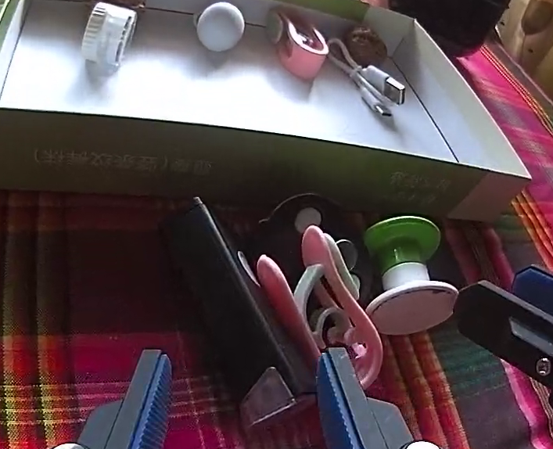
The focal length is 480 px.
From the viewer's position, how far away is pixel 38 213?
0.15 m

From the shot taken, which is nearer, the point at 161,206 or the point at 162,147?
the point at 162,147

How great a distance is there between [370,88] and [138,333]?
191mm

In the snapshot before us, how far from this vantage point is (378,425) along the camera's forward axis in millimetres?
88

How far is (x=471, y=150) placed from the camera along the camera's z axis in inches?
10.01

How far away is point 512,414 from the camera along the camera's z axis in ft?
0.55

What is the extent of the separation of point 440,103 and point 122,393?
242 mm

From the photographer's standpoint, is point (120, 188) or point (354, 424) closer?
point (354, 424)

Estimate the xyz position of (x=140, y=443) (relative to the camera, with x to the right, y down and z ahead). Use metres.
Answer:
(-0.025, 0.041, 0.081)

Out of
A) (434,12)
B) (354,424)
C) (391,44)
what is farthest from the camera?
(434,12)

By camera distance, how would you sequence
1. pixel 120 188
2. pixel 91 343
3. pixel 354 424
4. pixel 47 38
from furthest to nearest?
pixel 47 38 > pixel 120 188 > pixel 91 343 > pixel 354 424

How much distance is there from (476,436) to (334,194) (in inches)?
4.28

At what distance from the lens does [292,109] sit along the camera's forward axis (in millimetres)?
233

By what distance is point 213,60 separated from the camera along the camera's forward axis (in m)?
0.23

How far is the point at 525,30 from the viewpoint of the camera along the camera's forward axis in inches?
19.48

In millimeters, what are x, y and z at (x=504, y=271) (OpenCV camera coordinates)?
(115, 23, 222)

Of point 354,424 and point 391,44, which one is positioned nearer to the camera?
point 354,424

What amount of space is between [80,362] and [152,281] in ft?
0.12

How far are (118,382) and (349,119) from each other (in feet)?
0.58

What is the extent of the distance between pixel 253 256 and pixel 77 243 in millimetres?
57

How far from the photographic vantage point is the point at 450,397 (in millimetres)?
163

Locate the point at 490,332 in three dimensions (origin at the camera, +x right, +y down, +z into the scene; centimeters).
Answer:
(6.7, 3.3, 13.8)

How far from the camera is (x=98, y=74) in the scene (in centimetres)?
19.7
